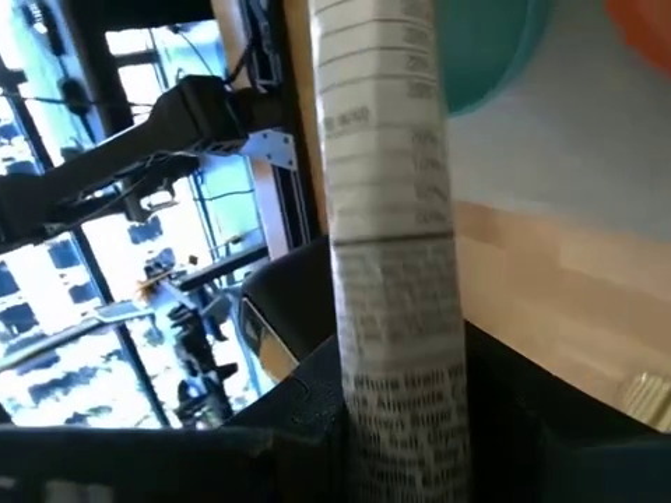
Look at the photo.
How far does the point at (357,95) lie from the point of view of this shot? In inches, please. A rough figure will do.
3 inches
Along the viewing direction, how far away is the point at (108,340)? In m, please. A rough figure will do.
3.15 meters
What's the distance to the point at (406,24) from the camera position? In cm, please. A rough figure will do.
7 centimeters
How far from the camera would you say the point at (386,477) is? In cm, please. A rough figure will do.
7 centimeters
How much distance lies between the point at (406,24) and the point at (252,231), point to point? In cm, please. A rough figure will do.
297 centimeters
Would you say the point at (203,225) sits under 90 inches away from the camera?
nope
